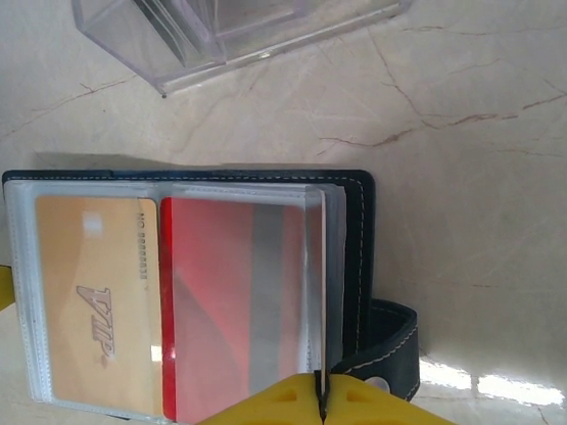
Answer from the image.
### Within 0.3 in, is the end effector aimed at the card holder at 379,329?
No.

### hmm, the orange credit card at 98,240... left of my hand or right?
Left.

### The card holder: still ahead of the fingertips after they advance 3 in in the direction they face?
No.

### How far must I push the gripper forward so the fingertips line up with the orange credit card at 98,240?
2.6 in.

